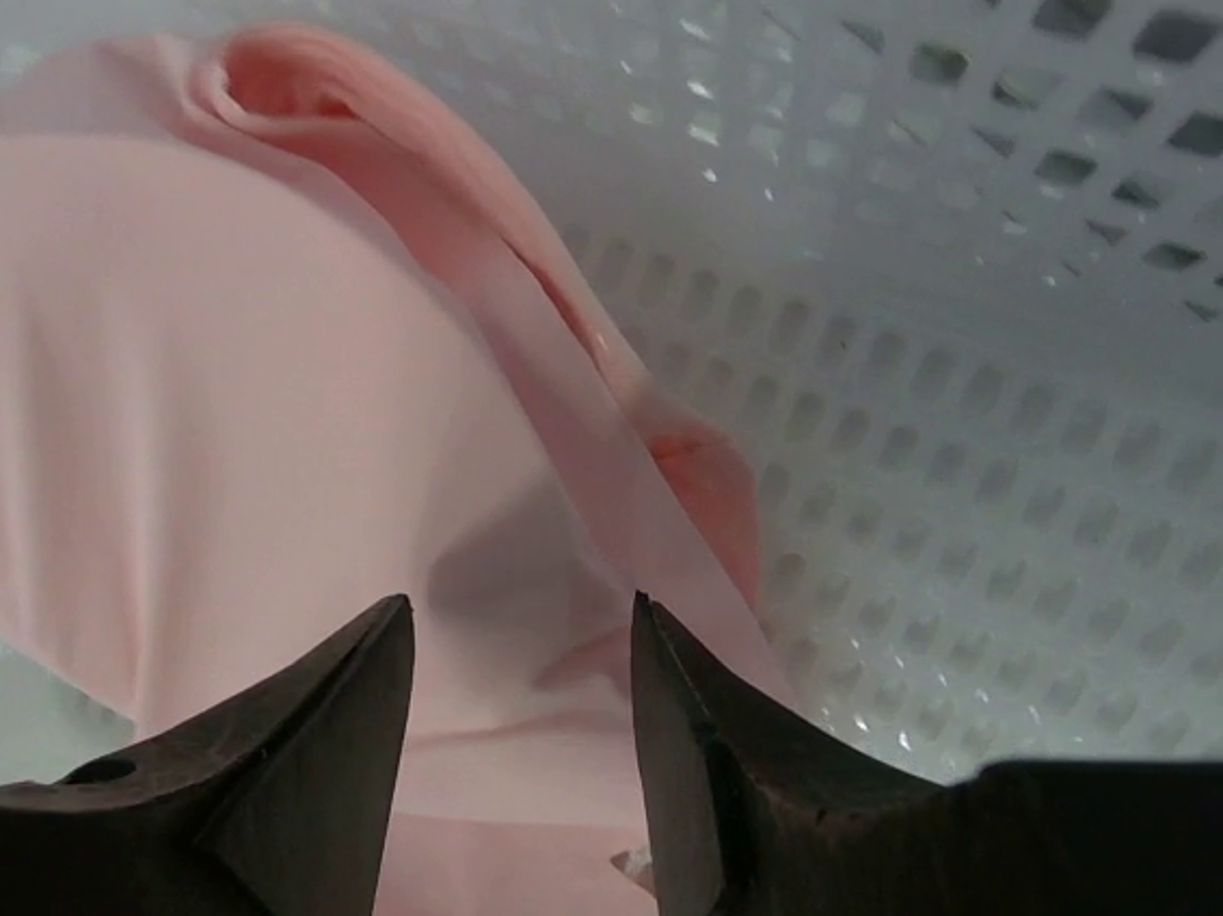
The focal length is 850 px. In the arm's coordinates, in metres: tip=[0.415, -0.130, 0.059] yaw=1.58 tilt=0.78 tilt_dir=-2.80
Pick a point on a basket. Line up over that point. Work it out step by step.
Basket: pixel (908, 236)
Going straight down, the gripper lands at: (518, 619)
Gap right in the picture ≈ 0.063 m
Gap up in the picture ≈ 0.068 m
Picture right, in the arm's axes = (cos(yaw), sin(yaw)) = (cos(1.58), sin(1.58)) = (-0.009, 1.000)
Picture up, in the arm's axes = (-sin(yaw), cos(yaw)) = (-1.000, -0.009)
Move = gap right × picture right + gap up × picture up = 0.063 × (-0.009, 1.000) + 0.068 × (-1.000, -0.009) = (-0.069, 0.062) m
New position = tip + move = (0.415, -0.130) + (-0.069, 0.062) = (0.346, -0.068) m
Distance to move = √((-0.069)² + 0.062²) = 0.093 m
Lined up already (within 0.02 m)? 0.093 ≥ 0.02, so no
